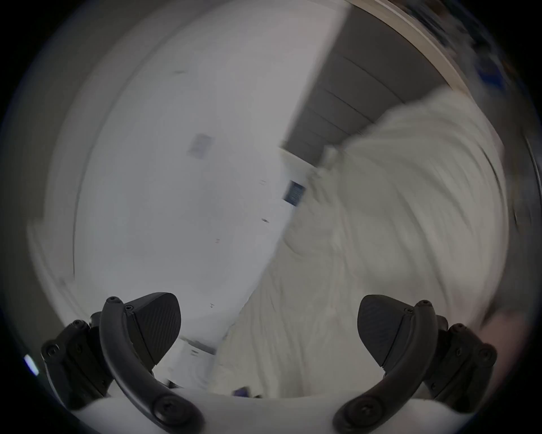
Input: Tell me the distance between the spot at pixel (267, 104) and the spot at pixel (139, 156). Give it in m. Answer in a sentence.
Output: I get 1.38 m.
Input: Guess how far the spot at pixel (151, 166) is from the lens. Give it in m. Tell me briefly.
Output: Estimated at 1.22 m.
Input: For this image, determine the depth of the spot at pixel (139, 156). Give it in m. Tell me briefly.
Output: Maybe 1.20 m.
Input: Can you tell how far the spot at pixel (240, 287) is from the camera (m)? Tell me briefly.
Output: Close to 1.33 m.
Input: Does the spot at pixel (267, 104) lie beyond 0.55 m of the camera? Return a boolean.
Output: true
